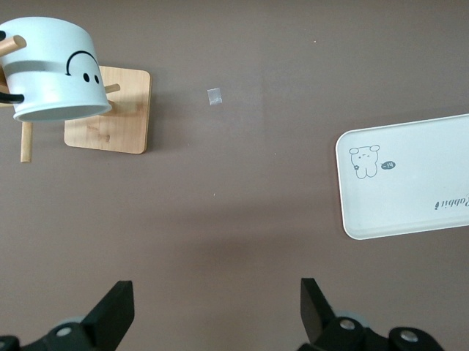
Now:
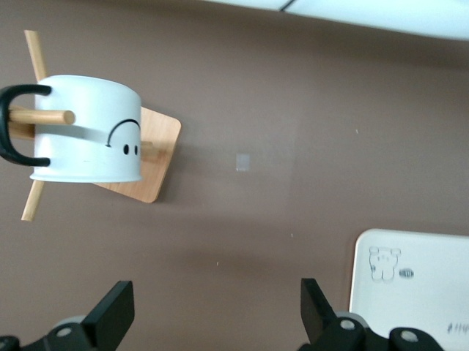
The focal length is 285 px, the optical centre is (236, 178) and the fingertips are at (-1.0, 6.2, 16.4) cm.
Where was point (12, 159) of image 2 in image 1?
out of view
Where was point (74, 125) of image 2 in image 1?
[33, 60]
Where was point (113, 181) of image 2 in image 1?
[82, 106]
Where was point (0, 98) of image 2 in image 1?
out of view
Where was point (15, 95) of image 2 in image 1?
out of view
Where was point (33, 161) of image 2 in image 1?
[9, 97]
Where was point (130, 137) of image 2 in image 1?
[87, 67]
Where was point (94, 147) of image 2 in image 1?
[56, 77]
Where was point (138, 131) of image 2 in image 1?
[93, 63]
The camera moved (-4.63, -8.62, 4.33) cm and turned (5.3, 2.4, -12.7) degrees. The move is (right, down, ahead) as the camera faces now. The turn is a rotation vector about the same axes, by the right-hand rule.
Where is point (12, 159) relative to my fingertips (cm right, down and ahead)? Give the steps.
In image 1: out of view, so can't triangulate
Depth ≈ 20.9 cm
Right of the camera ≈ -16.6 cm
Down from the camera ≈ -1.5 cm
Offset = (right, down, depth) − fingertips = (-16.6, -1.5, 20.9) − (-1.0, 6.2, 16.4) = (-15.6, -7.7, 4.5) cm
Between the fingers? no
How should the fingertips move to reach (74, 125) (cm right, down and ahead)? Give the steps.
In image 1: (33, 60)
Lens distortion: small
Without the rotation = (33, 60) rotated by (-5.3, -2.4, 12.7) degrees = (51, 45)
Shift in y = 45 − 125 = -80 px
Pixels from centre = 45 − 178 = -133 px
Depth = (focal length × move down − pixels from centre × move ahead) ÷ shift = (285 × (-8.62) − (-133) × 4.33) ÷ (-80) = (-2456.7 − (-575.89)) ÷ (-80) = -1880.81 ÷ (-80) = 23.5 cm
Right of the camera ≈ -13.5 cm
Down from the camera ≈ -4.5 cm
Offset = (right, down, depth) − fingertips = (-13.5, -4.5, 23.5) − (-1.0, 6.2, 16.4) = (-12.5, -10.7, 7.1) cm
Between the fingers? no
